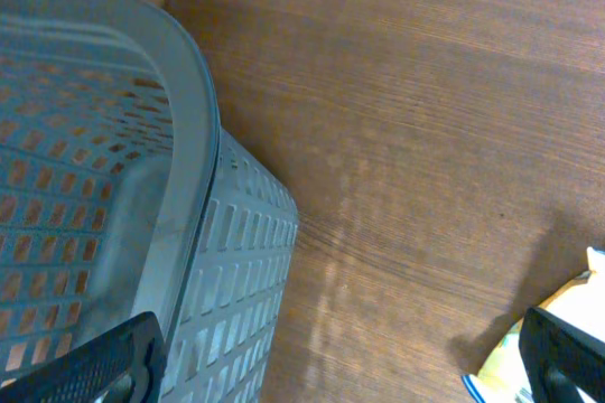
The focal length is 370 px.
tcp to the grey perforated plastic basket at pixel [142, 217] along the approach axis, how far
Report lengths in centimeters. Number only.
31.1

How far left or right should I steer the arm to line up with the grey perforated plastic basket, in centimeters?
left by 24.3

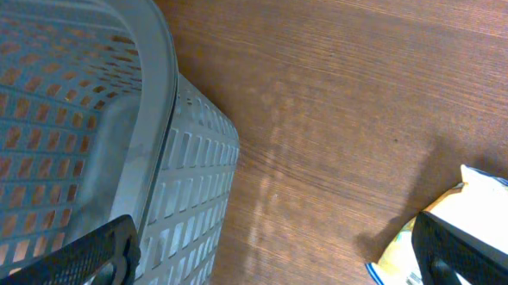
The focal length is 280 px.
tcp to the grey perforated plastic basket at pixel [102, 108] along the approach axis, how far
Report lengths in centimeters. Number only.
33.4

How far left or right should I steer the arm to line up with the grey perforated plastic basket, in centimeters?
left by 27.4

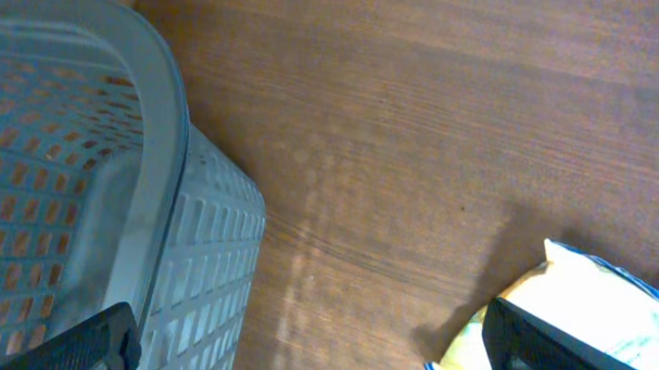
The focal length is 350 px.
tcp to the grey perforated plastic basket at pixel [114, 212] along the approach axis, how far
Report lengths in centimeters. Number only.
31.0

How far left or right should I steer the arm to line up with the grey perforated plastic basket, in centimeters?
left by 24.7

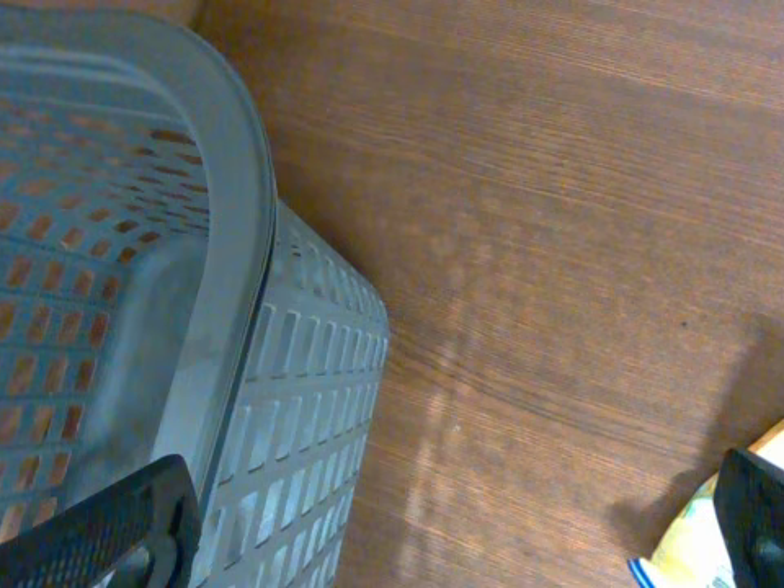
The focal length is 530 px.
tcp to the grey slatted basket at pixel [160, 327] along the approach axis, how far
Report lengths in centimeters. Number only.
30.1

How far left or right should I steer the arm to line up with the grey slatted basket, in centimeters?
left by 24.3

